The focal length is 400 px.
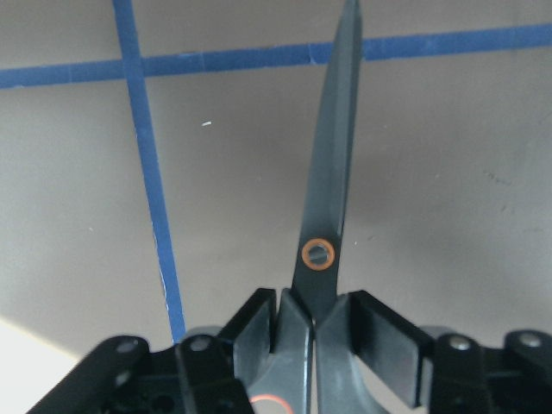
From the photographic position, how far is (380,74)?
0.666ft

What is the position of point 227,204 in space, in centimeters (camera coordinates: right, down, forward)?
(-3.2, -0.1, 23.0)

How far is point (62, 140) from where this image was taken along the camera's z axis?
225 millimetres

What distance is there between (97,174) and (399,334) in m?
0.190

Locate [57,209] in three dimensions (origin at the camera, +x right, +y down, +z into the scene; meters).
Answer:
(-0.134, 0.002, 0.239)

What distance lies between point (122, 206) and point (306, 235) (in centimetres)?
14.1

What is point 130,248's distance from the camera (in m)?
0.243

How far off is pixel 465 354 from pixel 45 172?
23.3 centimetres

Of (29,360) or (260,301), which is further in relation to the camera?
(29,360)

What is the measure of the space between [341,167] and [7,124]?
0.199 meters

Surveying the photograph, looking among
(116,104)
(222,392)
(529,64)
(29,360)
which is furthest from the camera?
(29,360)

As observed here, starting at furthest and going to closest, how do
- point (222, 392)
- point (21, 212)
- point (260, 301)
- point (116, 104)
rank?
point (21, 212) → point (116, 104) → point (260, 301) → point (222, 392)

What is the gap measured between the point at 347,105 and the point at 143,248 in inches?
6.35

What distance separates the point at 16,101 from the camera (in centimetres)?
22.1

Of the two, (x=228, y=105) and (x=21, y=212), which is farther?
(x=21, y=212)

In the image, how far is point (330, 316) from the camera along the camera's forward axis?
0.134 m

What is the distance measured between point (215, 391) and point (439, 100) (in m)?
0.179

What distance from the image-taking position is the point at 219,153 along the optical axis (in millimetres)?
221

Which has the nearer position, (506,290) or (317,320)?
(317,320)

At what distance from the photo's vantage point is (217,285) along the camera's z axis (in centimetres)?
24.7

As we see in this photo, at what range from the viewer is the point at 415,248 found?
0.231 metres

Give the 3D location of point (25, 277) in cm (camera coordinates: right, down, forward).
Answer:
(-16.3, 4.5, 25.4)

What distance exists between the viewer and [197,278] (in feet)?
0.807
